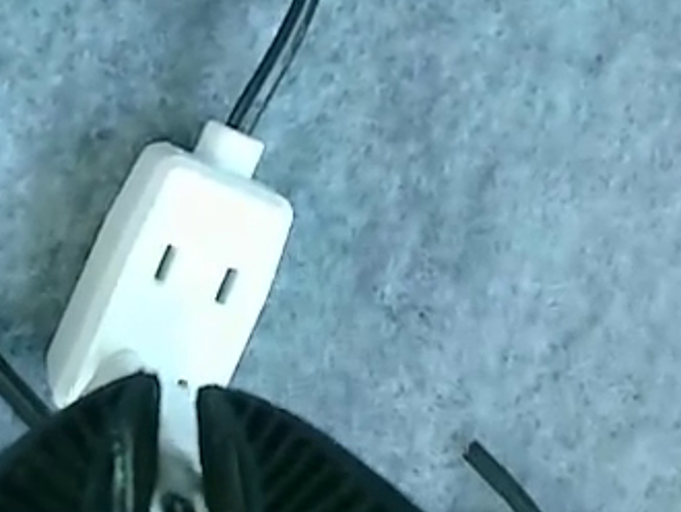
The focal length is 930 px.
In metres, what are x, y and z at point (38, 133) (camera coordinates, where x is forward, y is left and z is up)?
(0.143, 0.048, 0.019)

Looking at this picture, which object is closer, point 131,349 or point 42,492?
point 42,492

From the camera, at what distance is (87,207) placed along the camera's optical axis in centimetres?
15.1

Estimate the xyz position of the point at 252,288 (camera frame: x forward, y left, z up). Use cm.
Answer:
(14.9, 1.4, -0.5)

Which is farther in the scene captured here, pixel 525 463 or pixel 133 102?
pixel 525 463

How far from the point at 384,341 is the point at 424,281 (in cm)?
1.4

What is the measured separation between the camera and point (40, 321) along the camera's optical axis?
15.5cm

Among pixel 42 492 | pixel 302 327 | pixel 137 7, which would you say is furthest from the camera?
pixel 302 327

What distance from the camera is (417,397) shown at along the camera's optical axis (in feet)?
0.62

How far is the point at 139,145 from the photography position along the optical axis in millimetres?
150

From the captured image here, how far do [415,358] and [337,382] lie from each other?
0.055ft

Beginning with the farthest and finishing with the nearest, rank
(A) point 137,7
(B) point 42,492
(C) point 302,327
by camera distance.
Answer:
(C) point 302,327 > (A) point 137,7 > (B) point 42,492

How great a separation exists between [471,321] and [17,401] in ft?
0.29

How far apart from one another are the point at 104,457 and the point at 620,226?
0.13 metres

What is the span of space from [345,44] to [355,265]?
1.63 inches

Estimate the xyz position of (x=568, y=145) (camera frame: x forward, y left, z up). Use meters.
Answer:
(0.181, -0.043, 0.021)

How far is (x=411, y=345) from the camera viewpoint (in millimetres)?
185

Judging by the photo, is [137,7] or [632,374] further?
[632,374]

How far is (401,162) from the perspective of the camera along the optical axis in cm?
16.9

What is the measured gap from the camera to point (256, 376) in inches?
6.89

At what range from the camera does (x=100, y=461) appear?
0.10m

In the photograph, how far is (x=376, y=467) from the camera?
0.19 metres
